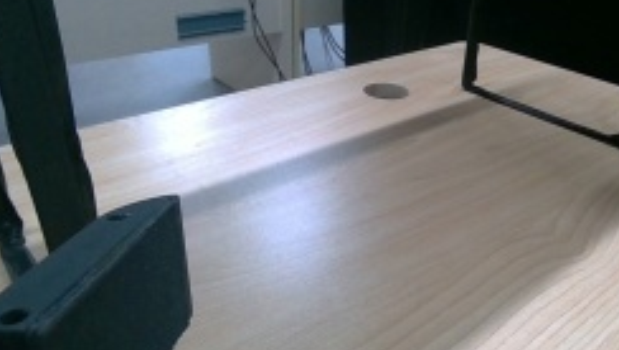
- pixel (34, 92) or pixel (435, 112) farther away: pixel (435, 112)
- distance between pixel (460, 163) and pixel (320, 303) (m): 0.242
- pixel (320, 303) depth estimate (m): 0.358
- pixel (460, 163) depth from viewpoint (m): 0.531
